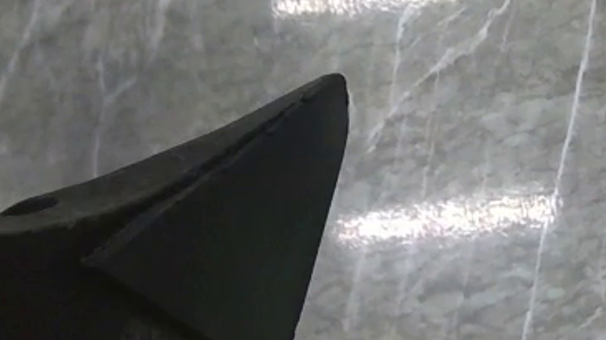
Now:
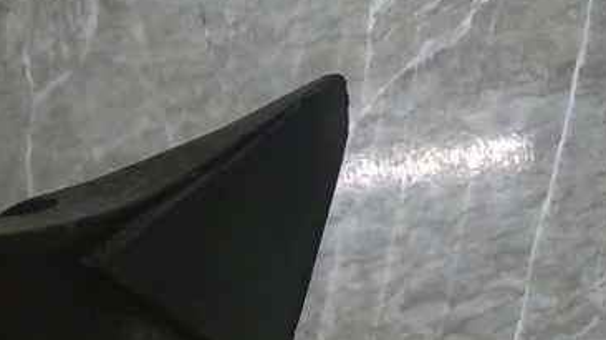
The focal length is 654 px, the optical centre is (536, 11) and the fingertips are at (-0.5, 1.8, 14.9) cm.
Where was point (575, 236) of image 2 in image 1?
[579, 229]
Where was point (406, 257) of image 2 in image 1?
[425, 249]
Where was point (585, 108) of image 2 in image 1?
[588, 109]
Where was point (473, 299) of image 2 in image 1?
[486, 290]
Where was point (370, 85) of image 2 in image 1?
[397, 88]
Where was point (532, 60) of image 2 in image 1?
[540, 65]
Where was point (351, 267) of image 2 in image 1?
[376, 258]
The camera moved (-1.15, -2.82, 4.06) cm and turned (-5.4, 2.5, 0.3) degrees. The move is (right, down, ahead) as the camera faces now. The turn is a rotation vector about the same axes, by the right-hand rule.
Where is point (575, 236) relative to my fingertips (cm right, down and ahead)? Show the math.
Match in image 1: (579, 229)
Lens distortion: small
Without the rotation = (579, 229) rotated by (5.4, -2.5, -0.3) degrees = (551, 162)
Parallax in y = 162 - 236 = -74 px
Pixels from centre = 162 - 11 = 151 px
Depth = (focal length · move down - pixels from centre · move ahead) / parallax = (654 · (-2.82) - 151 · 4.06) / (-74) = (-1844.28 - 613.06) / (-74) = -2457.34 / (-74) = 33.2 cm
Right of the camera = (x - centre x) · depth / focal length = (575 - 536) · 33.2 / 654 = 2.0 cm
Down from the camera = (y - centre y) · depth / focal length = (236 - 11) · 33.2 / 654 = 11.4 cm
Offset = (right, down, depth) - fingertips = (2.0, 11.4, 33.2) - (-0.5, 1.8, 14.9) = (2.5, 9.6, 18.3) cm
Between the fingers? no
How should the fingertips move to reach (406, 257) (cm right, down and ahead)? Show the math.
Match in image 1: (425, 249)
Lens distortion: small
Without the rotation = (425, 249) rotated by (5.4, -2.5, -0.3) degrees = (400, 184)
Parallax in y = 184 - 257 = -73 px
Pixels from centre = 184 - 11 = 173 px
Depth = (focal length · move down - pixels from centre · move ahead) / parallax = (654 · (-2.82) - 173 · 4.06) / (-73) = (-1844.28 - 702.38) / (-73) = -2546.66 / (-73) = 34.9 cm
Right of the camera = (x - centre x) · depth / focal length = (406 - 536) · 34.9 / 654 = -6.9 cm
Down from the camera = (y - centre y) · depth / focal length = (257 - 11) · 34.9 / 654 = 13.1 cm
Offset = (right, down, depth) - fingertips = (-6.9, 13.1, 34.9) - (-0.5, 1.8, 14.9) = (-6.4, 11.3, 20.0) cm
Between the fingers? no
